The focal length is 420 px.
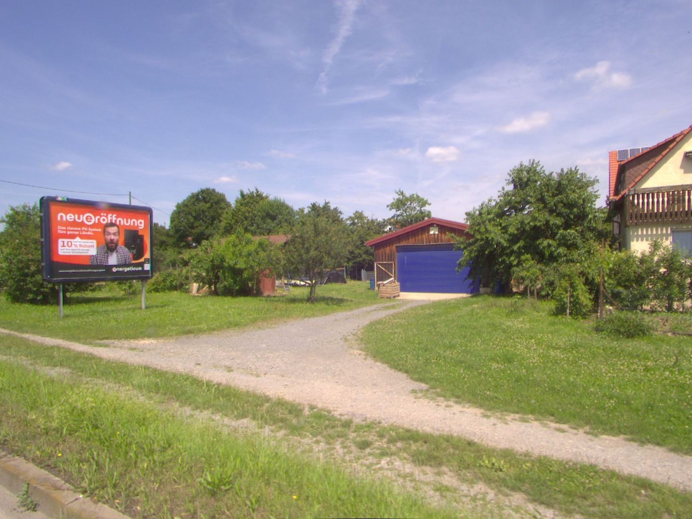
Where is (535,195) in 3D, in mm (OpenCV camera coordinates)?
(9611, -3126, 21135)

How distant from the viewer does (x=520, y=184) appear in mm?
22365

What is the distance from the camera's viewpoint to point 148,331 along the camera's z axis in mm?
12526

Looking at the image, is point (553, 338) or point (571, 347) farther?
point (553, 338)

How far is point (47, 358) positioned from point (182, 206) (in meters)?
56.3

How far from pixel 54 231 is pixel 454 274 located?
71.6 feet

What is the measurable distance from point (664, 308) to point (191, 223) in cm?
5700

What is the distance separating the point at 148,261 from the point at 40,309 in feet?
15.2

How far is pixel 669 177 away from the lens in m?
17.2

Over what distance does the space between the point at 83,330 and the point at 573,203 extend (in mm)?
20221

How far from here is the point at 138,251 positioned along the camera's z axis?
1740cm

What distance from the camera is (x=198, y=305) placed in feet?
60.5

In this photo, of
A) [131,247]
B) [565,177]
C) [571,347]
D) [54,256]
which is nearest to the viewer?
[571,347]

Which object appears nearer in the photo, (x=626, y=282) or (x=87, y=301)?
(x=626, y=282)

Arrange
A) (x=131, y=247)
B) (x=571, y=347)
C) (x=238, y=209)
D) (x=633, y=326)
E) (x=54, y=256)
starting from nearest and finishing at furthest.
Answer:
(x=571, y=347) < (x=633, y=326) < (x=54, y=256) < (x=131, y=247) < (x=238, y=209)

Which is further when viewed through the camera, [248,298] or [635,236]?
[248,298]

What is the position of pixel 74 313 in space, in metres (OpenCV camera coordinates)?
(-9.66, 1.86, 15.56)

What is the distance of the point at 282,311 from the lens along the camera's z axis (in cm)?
1753

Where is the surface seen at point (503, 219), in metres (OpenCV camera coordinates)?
(8.33, -2.01, 22.13)

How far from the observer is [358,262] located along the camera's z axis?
1989 inches

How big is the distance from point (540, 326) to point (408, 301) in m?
12.5

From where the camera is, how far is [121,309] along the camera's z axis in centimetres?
1664

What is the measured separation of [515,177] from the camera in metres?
22.2
